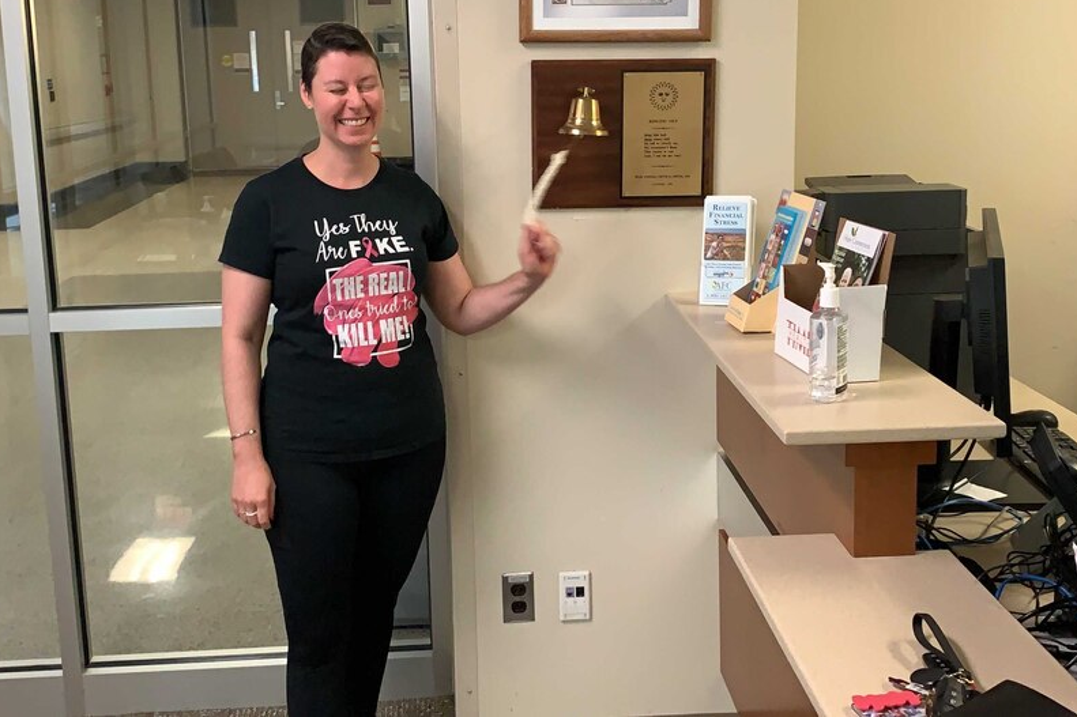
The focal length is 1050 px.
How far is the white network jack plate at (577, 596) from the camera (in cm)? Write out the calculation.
Edge pixels: (574, 570), (575, 622)
Real size ≈ 11.7 cm
Apparent size = √((575 − 574)² + (622 − 570)²) = 52 px
Distance from the camera = focal length × real size / apparent size = 1050 × 11.7 / 52 = 236.2 cm
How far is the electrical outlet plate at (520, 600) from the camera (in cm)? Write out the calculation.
Edge pixels: (517, 572), (518, 623)
Real size ≈ 11.5 cm
Apparent size = √((518 − 517)² + (623 − 572)²) = 51 px
Distance from the camera = focal length × real size / apparent size = 1050 × 11.5 / 51 = 236.8 cm
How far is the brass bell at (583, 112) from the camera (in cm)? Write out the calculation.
Edge pixels: (583, 86), (583, 137)
Real size ≈ 10.3 cm
Apparent size = 137 − 86 = 51 px
Distance from the camera = focal length × real size / apparent size = 1050 × 10.3 / 51 = 212.1 cm
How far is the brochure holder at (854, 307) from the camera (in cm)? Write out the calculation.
Edge pixels: (804, 263), (804, 373)
Real size ≈ 17.4 cm
Apparent size = 373 − 263 = 110 px
Distance from the camera = focal length × real size / apparent size = 1050 × 17.4 / 110 = 166.1 cm
